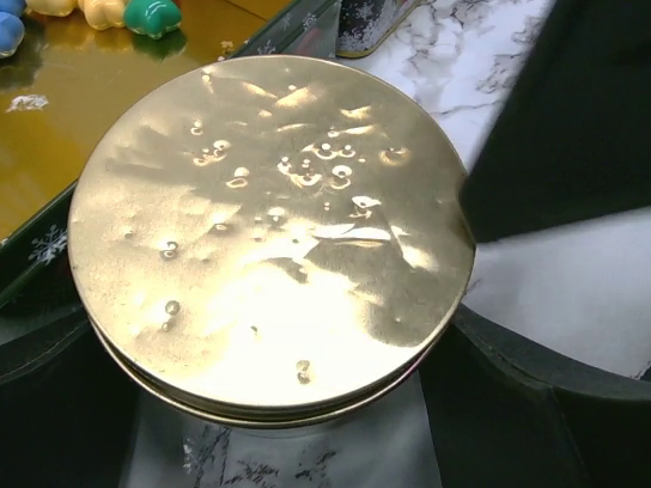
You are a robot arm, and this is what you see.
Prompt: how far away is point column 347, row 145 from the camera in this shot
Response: 10.1 centimeters

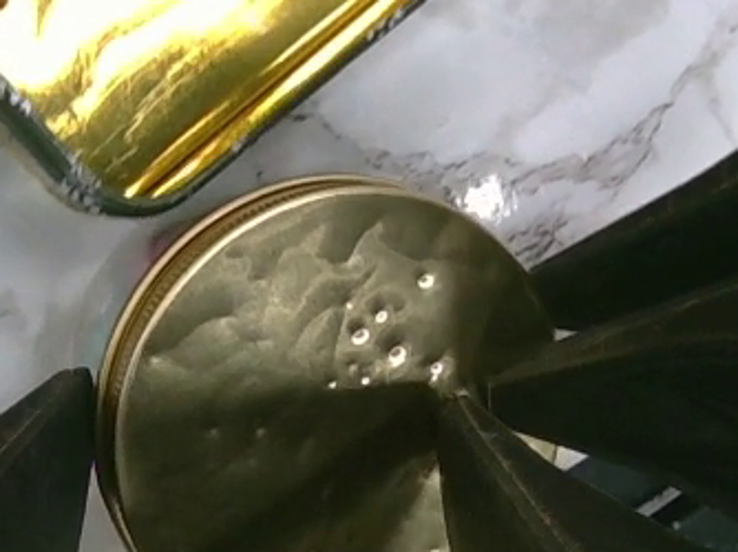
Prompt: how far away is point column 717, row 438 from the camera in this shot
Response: 12.8 centimeters

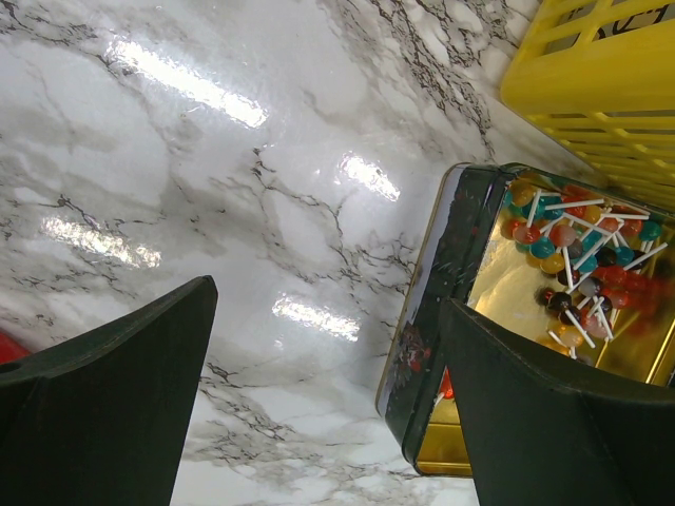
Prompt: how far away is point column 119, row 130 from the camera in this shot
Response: 18.8 centimeters

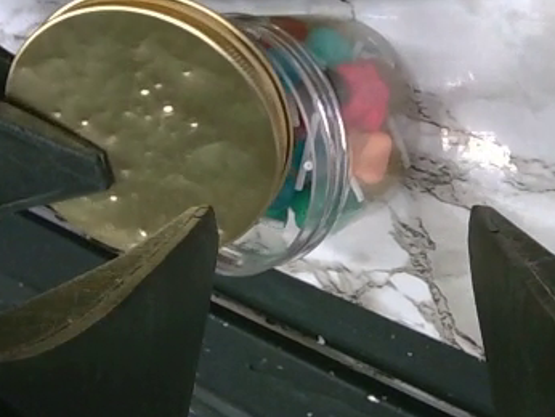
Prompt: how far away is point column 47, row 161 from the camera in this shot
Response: 18.4 centimeters

